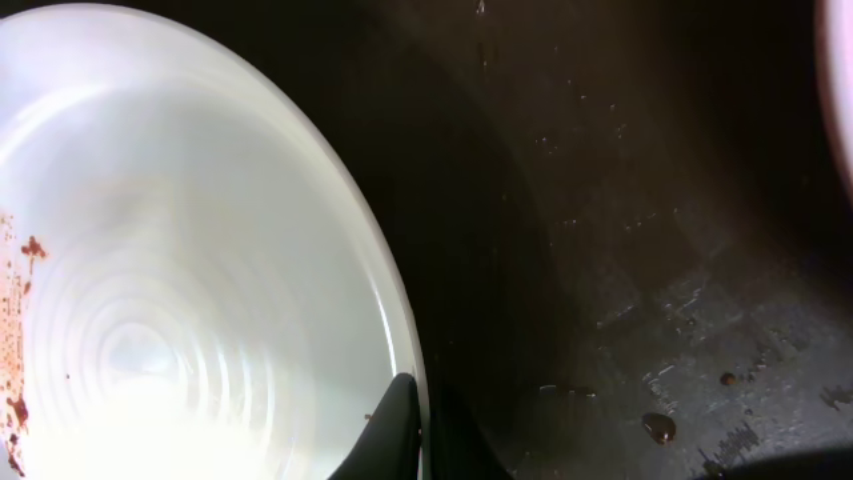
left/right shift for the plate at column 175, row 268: left 7.5 centimeters
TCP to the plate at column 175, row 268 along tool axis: 4.2 centimeters
